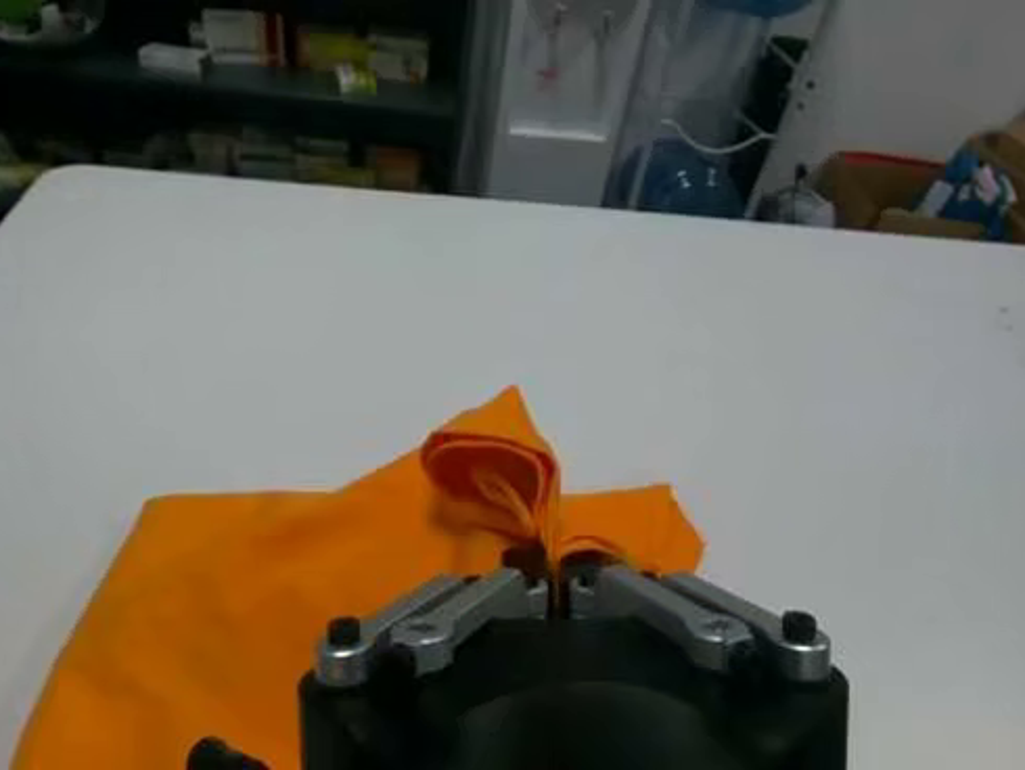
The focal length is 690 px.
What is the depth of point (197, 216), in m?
0.54
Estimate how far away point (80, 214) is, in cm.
51.4
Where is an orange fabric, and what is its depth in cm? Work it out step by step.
Pixel: (239, 568)
Endpoints: (44, 689), (671, 494)
Size in pixels = sqrt((671 - 44)^2 + (689 - 494)^2) = 657 px
Actual size ≈ 30.3 cm
Depth = focal length * actual size / size in pixels = 690 * 30.3 / 657 = 31.8 cm
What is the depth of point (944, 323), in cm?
59.8
